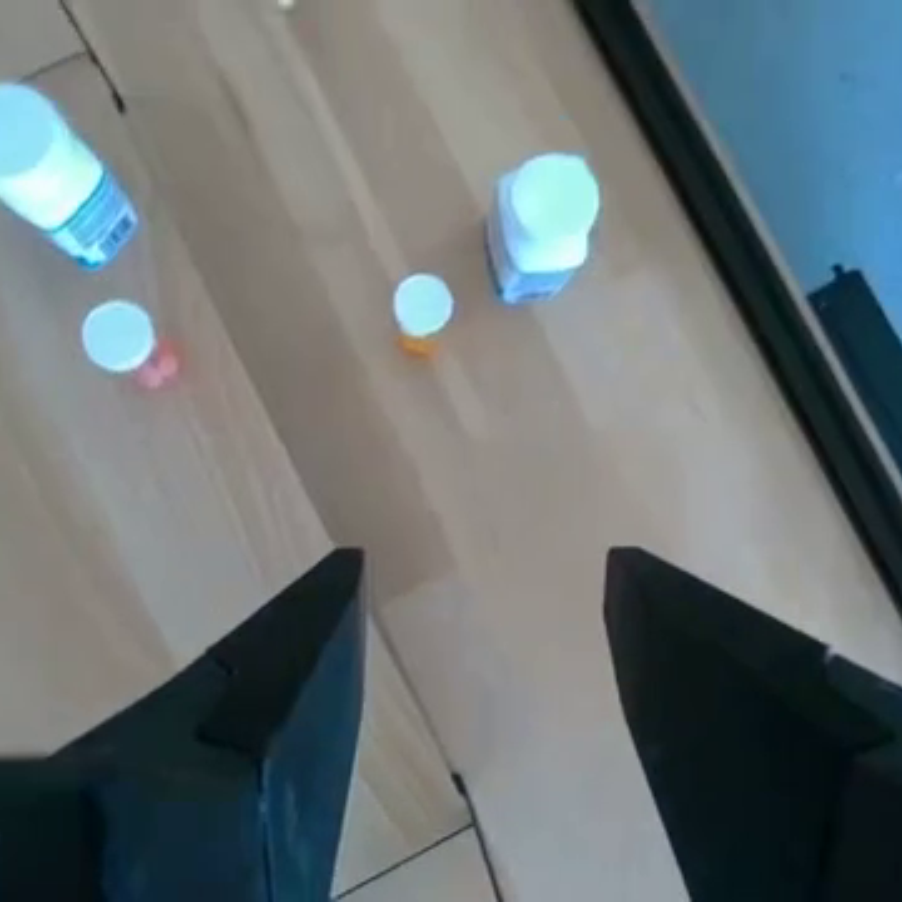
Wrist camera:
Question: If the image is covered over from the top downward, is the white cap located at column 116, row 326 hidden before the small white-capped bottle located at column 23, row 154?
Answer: no

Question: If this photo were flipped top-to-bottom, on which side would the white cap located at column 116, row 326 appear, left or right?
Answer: left

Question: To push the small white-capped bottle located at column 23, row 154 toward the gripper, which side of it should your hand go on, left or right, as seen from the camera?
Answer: left

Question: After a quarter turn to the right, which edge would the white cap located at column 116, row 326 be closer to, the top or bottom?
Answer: top

